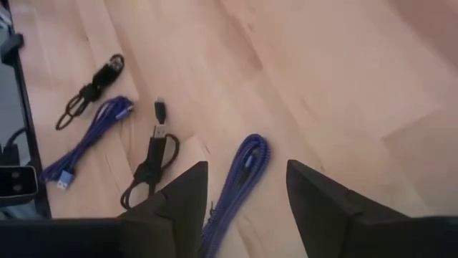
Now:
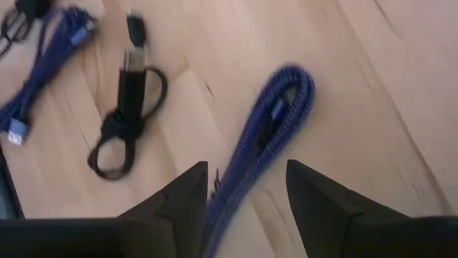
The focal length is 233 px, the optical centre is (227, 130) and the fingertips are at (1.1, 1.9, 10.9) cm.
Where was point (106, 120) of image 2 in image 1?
[137, 169]
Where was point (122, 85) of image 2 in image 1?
[151, 147]
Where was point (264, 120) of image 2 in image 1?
[241, 168]
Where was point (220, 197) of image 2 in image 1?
[214, 221]
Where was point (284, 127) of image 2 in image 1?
[254, 171]
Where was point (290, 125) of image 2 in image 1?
[257, 169]
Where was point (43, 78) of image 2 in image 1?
[91, 141]
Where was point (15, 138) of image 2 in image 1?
[62, 185]
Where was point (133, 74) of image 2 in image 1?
[158, 139]
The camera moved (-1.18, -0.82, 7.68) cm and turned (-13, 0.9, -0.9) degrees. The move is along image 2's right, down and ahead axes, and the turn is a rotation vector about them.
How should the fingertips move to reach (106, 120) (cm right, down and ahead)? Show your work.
In image 1: (137, 169)
Lens distortion: small
Without the rotation = (137, 169) rotated by (13, -0.9, 0.9) degrees = (134, 114)
Parallax in x = 134 − 106 = 28 px
Pixels from centre = 134 − 227 = -93 px
Depth = (focal length × move right − pixels from centre × move ahead) ÷ parallax = (233 × (-1.18) − (-93) × 7.68) ÷ 28 = (-274.94 − (-714.24)) ÷ 28 = 439.3 ÷ 28 = 15.7 cm
Right of the camera = (x − centre x) × depth ÷ focal length = (106 − 227) × 15.7 ÷ 233 = -8.2 cm
Down from the camera = (y − centre y) × depth ÷ focal length = (120 − 130) × 15.7 ÷ 233 = -0.7 cm
Offset = (right, down, depth) − fingertips = (-8.2, -0.7, 15.7) − (1.1, 1.9, 10.9) = (-9.3, -2.6, 4.8) cm
Would closing now pinch that exact spot? no
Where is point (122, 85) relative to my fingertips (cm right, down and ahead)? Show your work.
In image 1: (151, 147)
Lens distortion: small
Without the rotation = (151, 147) rotated by (13, -0.9, 0.9) degrees = (146, 93)
Parallax in x = 146 − 122 = 24 px
Pixels from centre = 146 − 227 = -81 px
Depth = (focal length × move right − pixels from centre × move ahead) ÷ parallax = (233 × (-1.18) − (-81) × 7.68) ÷ 24 = (-274.94 − (-622.08)) ÷ 24 = 347.14 ÷ 24 = 14.5 cm
Right of the camera = (x − centre x) × depth ÷ focal length = (122 − 227) × 14.5 ÷ 233 = -6.5 cm
Down from the camera = (y − centre y) × depth ÷ focal length = (85 − 130) × 14.5 ÷ 233 = -2.8 cm
Offset = (right, down, depth) − fingertips = (-6.5, -2.8, 14.5) − (1.1, 1.9, 10.9) = (-7.6, -4.7, 3.6) cm
Would closing now pinch that exact spot? no
